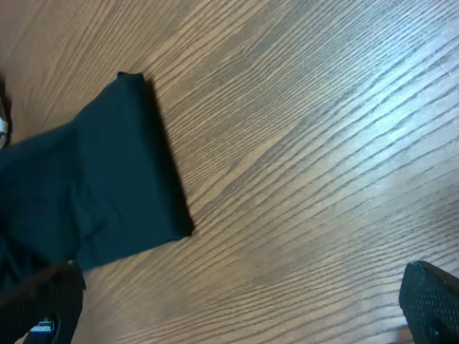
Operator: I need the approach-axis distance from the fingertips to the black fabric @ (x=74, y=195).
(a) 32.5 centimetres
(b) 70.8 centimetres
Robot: (a) 32.5 centimetres
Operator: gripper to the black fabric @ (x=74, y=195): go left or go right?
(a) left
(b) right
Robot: (a) left
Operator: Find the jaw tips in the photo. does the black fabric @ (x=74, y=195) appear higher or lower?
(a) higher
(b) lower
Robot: (a) higher
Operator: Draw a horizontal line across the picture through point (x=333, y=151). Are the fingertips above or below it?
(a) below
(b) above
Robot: (a) below
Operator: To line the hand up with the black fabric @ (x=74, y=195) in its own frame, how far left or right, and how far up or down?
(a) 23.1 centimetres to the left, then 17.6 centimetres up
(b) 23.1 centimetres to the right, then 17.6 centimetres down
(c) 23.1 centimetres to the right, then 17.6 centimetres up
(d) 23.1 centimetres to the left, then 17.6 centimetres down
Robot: (d) 23.1 centimetres to the left, then 17.6 centimetres down
